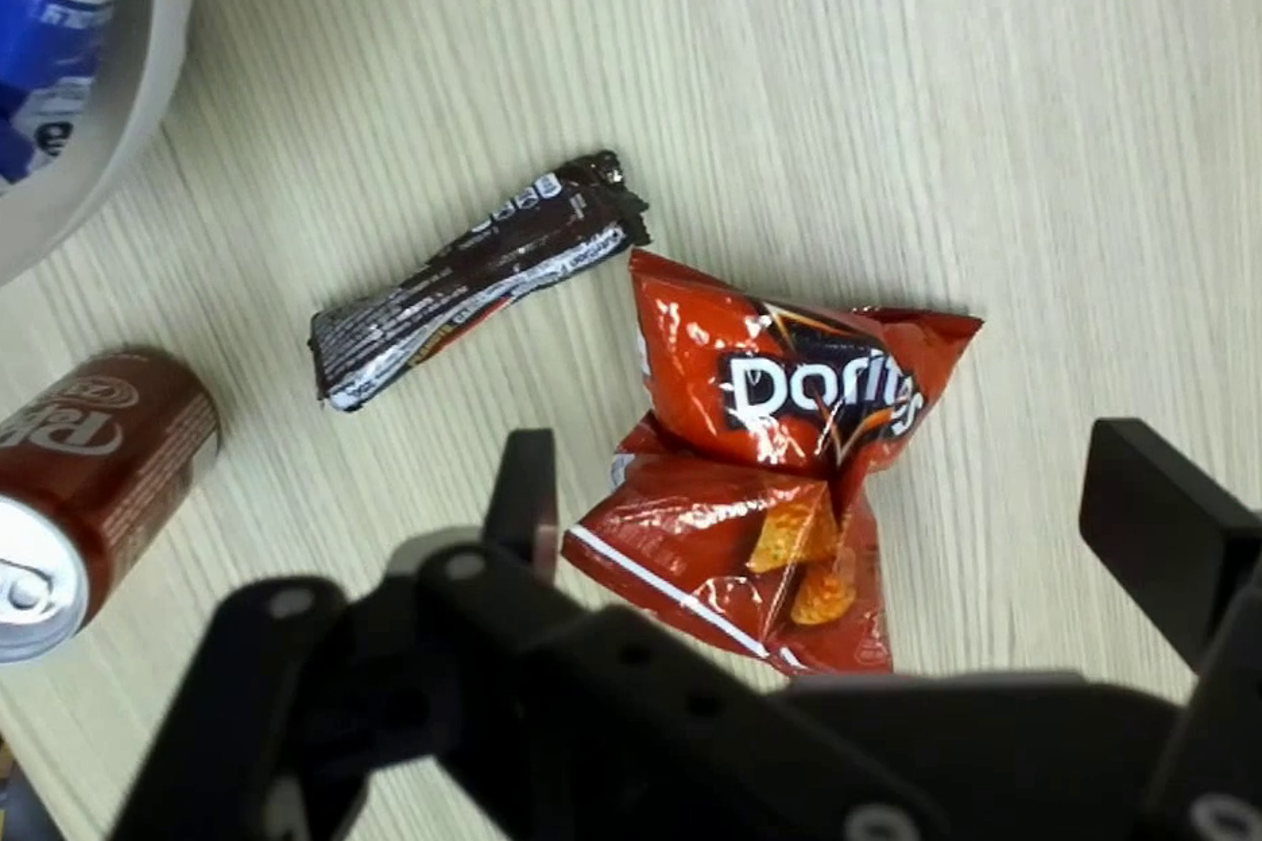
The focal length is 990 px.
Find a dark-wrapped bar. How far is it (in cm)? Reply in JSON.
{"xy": [477, 283], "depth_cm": 32.8}
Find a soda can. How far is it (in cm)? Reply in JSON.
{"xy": [54, 503], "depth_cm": 26.4}
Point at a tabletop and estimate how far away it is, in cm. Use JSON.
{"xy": [1126, 147], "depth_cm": 34.4}
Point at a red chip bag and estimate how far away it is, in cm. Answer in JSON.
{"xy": [755, 450], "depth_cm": 31.0}
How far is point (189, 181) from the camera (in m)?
0.33
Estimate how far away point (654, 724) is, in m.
0.08
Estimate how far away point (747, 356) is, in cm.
30.3
